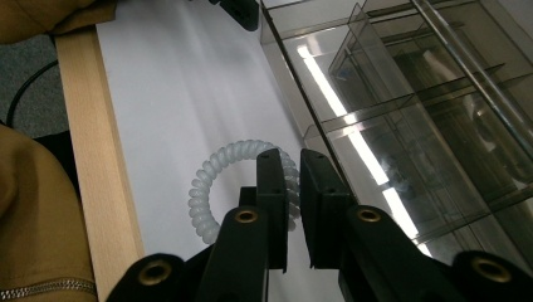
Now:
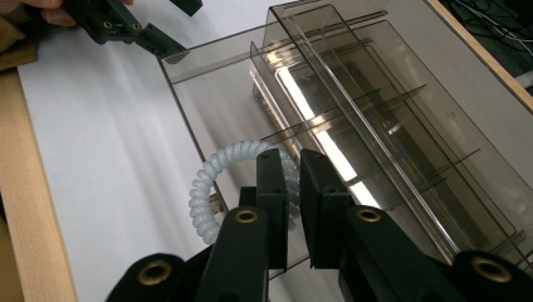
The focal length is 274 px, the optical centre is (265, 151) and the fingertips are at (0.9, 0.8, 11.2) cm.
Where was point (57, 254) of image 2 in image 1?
[123, 213]
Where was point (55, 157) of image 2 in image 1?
[128, 116]
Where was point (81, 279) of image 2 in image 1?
[149, 241]
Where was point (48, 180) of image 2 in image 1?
[120, 139]
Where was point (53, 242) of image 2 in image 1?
[119, 201]
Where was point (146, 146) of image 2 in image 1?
[217, 113]
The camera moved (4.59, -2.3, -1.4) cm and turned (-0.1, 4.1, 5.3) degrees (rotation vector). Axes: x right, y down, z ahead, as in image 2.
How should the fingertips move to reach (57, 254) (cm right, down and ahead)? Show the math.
Same point in image 1: (123, 213)
Lens distortion: small
Without the rotation = (123, 213) rotated by (0.1, -4.1, -5.3) degrees = (104, 229)
Parallax in x = 104 − 57 = 47 px
Pixels from centre = 104 − 265 = -161 px
Depth = (focal length × move right − pixels from centre × move ahead) ÷ parallax = (274 × 4.59 − (-161) × (-1.4)) ÷ 47 = (1257.66 − 225.4) ÷ 47 = 1032.26 ÷ 47 = 22.0 cm
Right of the camera ≈ -16.9 cm
Down from the camera ≈ 8.4 cm
Offset = (right, down, depth) − fingertips = (-16.9, 8.4, 22.0) − (0.9, 0.8, 11.2) = (-17.8, 7.6, 10.8) cm
If I closed now, would that point be between the fingertips? no
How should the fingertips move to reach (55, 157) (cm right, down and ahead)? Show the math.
Same point in image 1: (128, 116)
Lens distortion: small
Without the rotation = (128, 116) rotated by (0.1, -4.1, -5.3) degrees = (100, 128)
Parallax in x = 100 − 55 = 45 px
Pixels from centre = 100 − 265 = -165 px
Depth = (focal length × move right − pixels from centre × move ahead) ÷ parallax = (274 × 4.59 − (-165) × (-1.4)) ÷ 45 = (1257.66 − 231) ÷ 45 = 1026.66 ÷ 45 = 22.8 cm
Right of the camera = (x − centre x) × depth ÷ focal length = (55 − 265) × 22.8 ÷ 274 = -17.5 cm
Down from the camera = (y − centre y) × depth ÷ focal length = (157 − 151) × 22.8 ÷ 274 = 0.5 cm
Offset = (right, down, depth) − fingertips = (-17.5, 0.5, 22.8) − (0.9, 0.8, 11.2) = (-18.4, -0.3, 11.6) cm
If I closed now, would that point be between the fingertips? no
